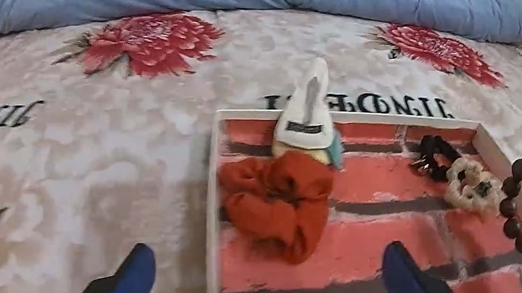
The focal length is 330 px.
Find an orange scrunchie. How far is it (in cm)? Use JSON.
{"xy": [277, 202], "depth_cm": 23.2}
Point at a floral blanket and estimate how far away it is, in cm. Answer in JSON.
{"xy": [16, 169], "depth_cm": 27.8}
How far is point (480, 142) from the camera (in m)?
0.36
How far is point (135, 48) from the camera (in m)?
0.48
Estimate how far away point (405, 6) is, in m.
0.64
